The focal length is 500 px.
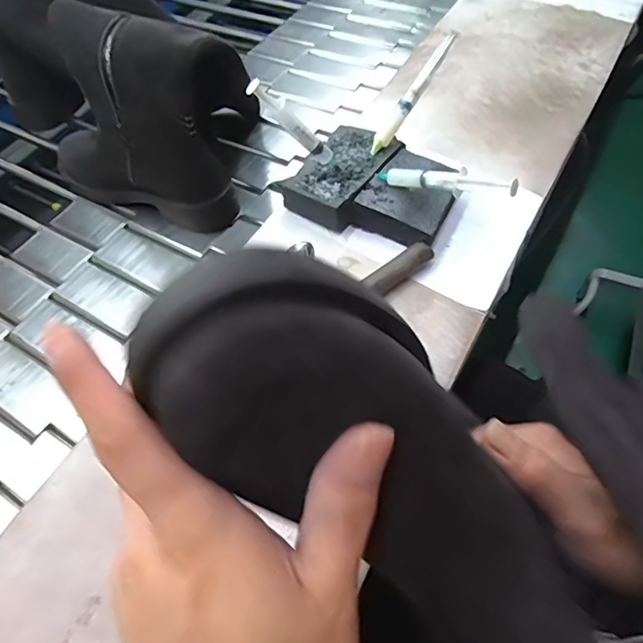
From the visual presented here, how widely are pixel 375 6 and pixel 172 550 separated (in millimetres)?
1015

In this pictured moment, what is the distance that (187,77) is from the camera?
489 mm

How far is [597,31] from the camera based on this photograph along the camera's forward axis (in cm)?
69.6

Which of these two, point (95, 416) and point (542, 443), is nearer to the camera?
point (95, 416)

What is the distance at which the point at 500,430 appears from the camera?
0.24 meters

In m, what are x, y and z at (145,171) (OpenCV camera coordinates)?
(-0.202, -0.172, 0.575)

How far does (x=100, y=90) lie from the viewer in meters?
0.53

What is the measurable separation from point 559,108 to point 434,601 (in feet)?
1.99

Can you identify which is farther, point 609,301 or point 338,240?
point 609,301

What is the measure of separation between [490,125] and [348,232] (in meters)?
0.23

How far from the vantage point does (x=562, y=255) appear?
1533 millimetres

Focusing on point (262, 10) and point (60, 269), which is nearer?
point (60, 269)

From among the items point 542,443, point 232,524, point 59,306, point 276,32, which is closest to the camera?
point 232,524

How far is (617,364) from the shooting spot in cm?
125.0

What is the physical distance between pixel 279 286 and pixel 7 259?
1.938ft

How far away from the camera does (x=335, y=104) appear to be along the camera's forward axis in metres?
0.75

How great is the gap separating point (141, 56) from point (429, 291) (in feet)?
1.18

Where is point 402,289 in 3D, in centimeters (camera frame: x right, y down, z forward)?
(7.7, -3.1, 47.8)

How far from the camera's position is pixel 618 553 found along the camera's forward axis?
0.23 metres

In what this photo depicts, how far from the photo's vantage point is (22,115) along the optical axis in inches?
29.40

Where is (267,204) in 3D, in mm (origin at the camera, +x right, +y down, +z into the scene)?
(-68, -147, 632)

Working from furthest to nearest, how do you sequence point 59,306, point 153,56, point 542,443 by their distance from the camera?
point 59,306 > point 153,56 > point 542,443

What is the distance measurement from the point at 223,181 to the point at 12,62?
1.206 ft
